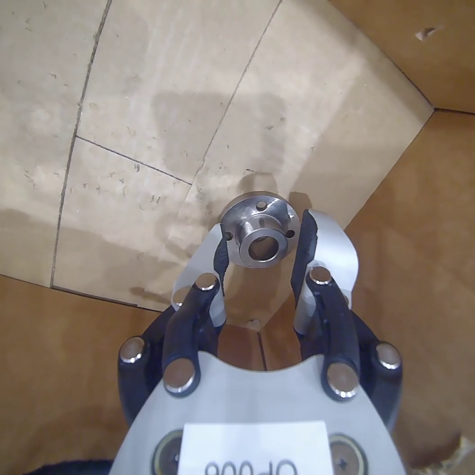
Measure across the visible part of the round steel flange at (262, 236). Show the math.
Physical size: about 4.6 cm
Opposite edges: (252, 192), (270, 265)
Apparent size = sqrt((270 - 252)^2 + (265 - 192)^2) = 75 px
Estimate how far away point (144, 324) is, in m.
0.159
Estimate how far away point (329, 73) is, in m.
0.106
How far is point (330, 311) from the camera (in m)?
0.074
